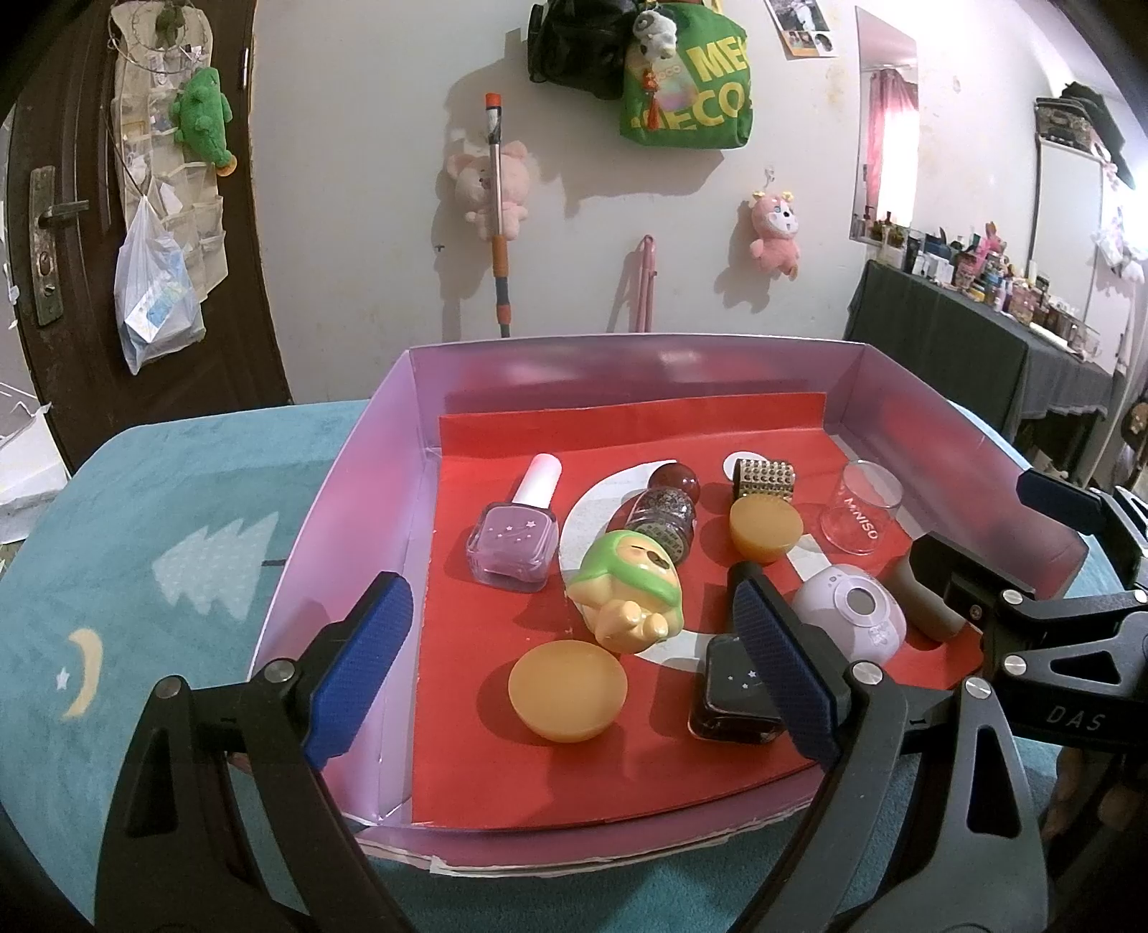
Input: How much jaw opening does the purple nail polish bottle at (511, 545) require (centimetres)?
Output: 3.4cm
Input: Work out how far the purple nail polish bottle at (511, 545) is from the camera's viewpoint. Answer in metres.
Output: 0.182m
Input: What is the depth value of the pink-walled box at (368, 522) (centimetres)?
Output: 16.3cm
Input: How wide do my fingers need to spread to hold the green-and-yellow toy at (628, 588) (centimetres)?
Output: 3.7cm
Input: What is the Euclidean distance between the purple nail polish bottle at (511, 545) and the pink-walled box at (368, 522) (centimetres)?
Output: 6.0cm
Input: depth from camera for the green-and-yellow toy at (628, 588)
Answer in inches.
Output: 5.7in
